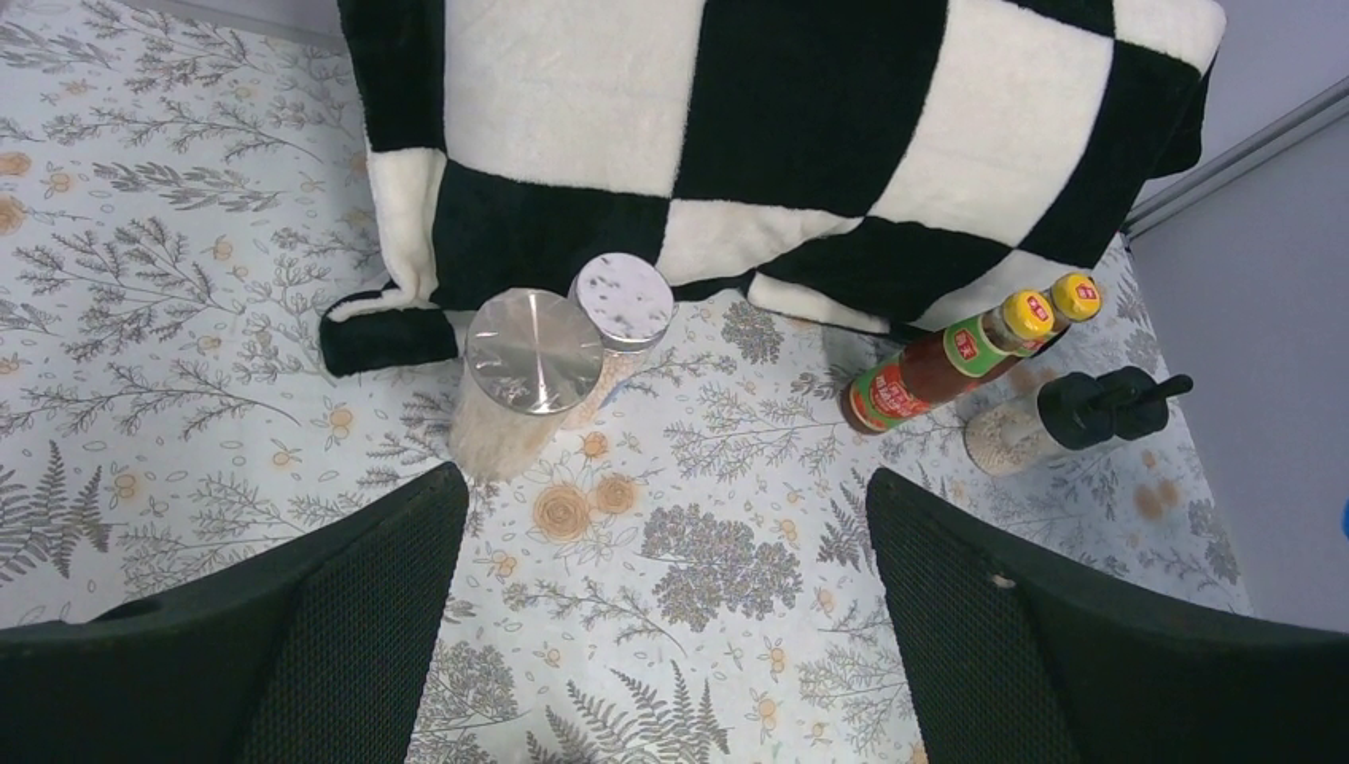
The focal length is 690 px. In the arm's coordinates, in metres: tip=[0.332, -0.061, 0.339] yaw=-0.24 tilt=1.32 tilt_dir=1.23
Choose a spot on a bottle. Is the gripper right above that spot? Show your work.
Bottle: pixel (934, 370)
Going straight down, the gripper lands at: (481, 620)
Gap right in the image ≈ 0.290 m
Gap up in the image ≈ 0.175 m
Image right, in the arm's axes = (cos(yaw), sin(yaw)) = (cos(-0.24), sin(-0.24)) = (0.971, -0.238)
Image up, in the arm's axes = (-sin(yaw), cos(yaw)) = (0.238, 0.971)
Move = gap right · image right + gap up · image up = 0.290 · (0.971, -0.238) + 0.175 · (0.238, 0.971) = (0.323, 0.101) m
Target = tip + move = (0.332, -0.061) + (0.323, 0.101) = (0.655, 0.040) m
Length of the move = √(0.323² + 0.101²) = 0.338 m
Lined up (within 0.02 m)? 0.338 ≥ 0.02, so no
